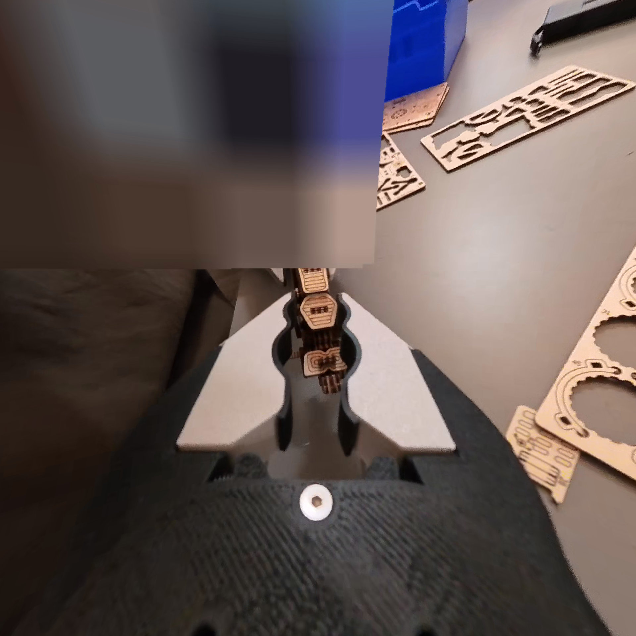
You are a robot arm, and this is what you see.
- Say the depth of the grey bench located at (x=482, y=258). In millimeters, please. Just the number.
= 215
- Of the spot at (x=620, y=83) and the spot at (x=91, y=422), which has the smaller depth?
= spot at (x=91, y=422)
- In the actual world, the spot at (x=91, y=422) is how far from the grey bench located at (x=482, y=258), in millimeters? Just the number.
= 318
- How far does the spot at (x=594, y=192) sit from the spot at (x=487, y=391), in millimeters? Just the number.
= 184
